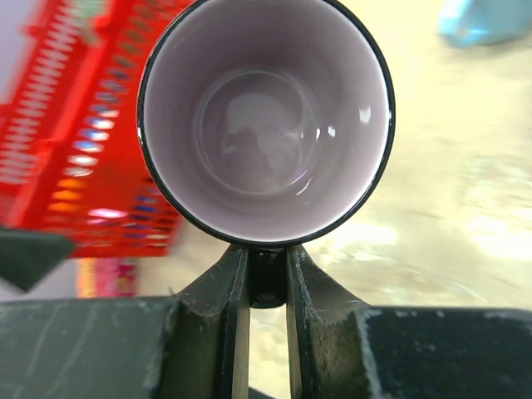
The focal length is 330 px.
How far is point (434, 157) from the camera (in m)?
0.349
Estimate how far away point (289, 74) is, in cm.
13.9
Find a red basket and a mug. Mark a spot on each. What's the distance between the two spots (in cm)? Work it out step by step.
Red basket: pixel (89, 191), depth ≈ 40.8 cm
Mug: pixel (267, 103), depth ≈ 14.4 cm
Gap in the image plane ≈ 23.0 cm
Depth gap = 40.8 − 14.4 = 26.4 cm
Distance = √(gap in the image plane² + depth gap²) = √(23.0² + 26.4²) = 35.0 cm
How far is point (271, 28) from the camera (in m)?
0.119
